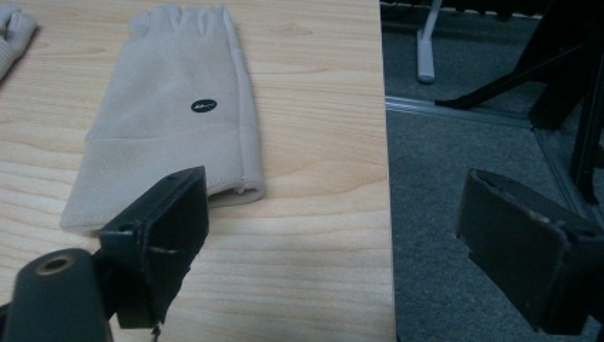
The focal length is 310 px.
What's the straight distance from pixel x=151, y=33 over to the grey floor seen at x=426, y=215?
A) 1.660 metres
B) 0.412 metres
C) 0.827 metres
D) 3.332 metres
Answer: C) 0.827 metres
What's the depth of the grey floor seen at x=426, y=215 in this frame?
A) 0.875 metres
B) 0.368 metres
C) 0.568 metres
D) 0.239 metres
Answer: A) 0.875 metres
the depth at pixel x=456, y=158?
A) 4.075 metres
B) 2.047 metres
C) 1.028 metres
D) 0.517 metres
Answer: C) 1.028 metres
